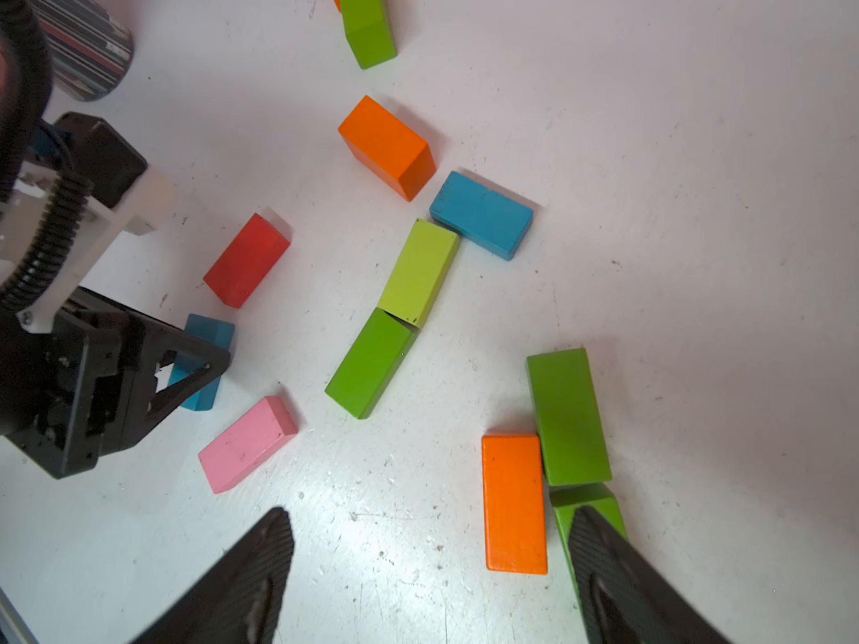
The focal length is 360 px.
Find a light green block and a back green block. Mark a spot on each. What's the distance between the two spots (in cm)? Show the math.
Light green block: at (429, 251), depth ≈ 22.8 cm
Back green block: at (568, 423), depth ≈ 17.8 cm
Difference across the image ≈ 11.3 cm
Depth difference = 22.8 − 17.8 = 5.0 cm
Distance = √(difference across the image² + depth difference²) = √(11.3² + 5.0²) = 12.4 cm
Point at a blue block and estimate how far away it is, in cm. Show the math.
Position in the image: (472, 209)
Opposite edges: (440, 191), (523, 236)
Span in the image = √((523 − 440)² + (236 − 191)²) = 94 px
Actual span ≈ 6.0 cm
Depth = focal length × actual span / span in the image = 360 × 6.0 / 94 = 23.0 cm
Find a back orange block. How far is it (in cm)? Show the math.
Position in the image: (511, 452)
Opposite edges: (484, 504), (544, 502)
Span in the image = √((544 − 484)² + (504 − 502)²) = 60 px
Actual span ≈ 2.9 cm
Depth = focal length × actual span / span in the image = 360 × 2.9 / 60 = 17.4 cm
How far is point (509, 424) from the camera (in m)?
0.21
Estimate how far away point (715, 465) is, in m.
0.19
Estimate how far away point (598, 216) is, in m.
0.22
